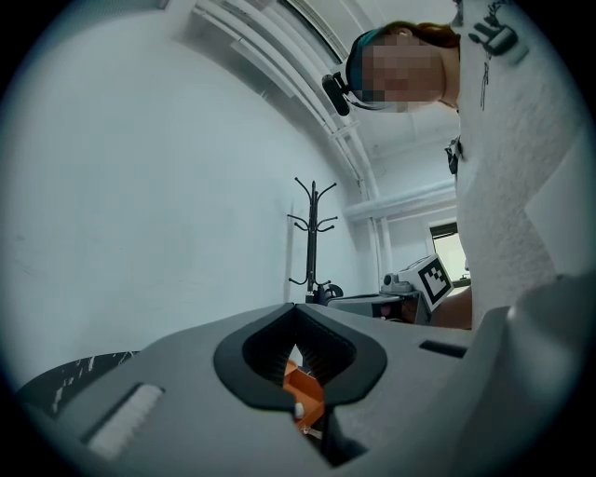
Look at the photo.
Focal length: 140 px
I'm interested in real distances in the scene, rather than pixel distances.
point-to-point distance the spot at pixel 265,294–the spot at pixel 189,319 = 0.410 m.
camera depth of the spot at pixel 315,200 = 0.945 m.
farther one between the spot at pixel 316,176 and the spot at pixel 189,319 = The spot at pixel 316,176.
